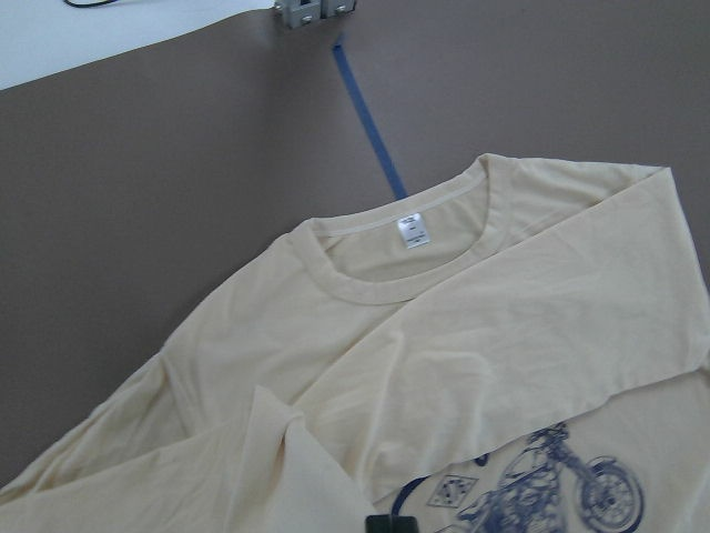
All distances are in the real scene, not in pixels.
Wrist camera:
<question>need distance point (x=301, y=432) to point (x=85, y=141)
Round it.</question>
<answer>about 31 centimetres</answer>
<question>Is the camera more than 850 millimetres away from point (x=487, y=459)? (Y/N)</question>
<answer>N</answer>
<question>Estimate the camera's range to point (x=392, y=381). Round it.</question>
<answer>about 38 centimetres</answer>
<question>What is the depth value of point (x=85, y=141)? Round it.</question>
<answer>about 42 centimetres</answer>
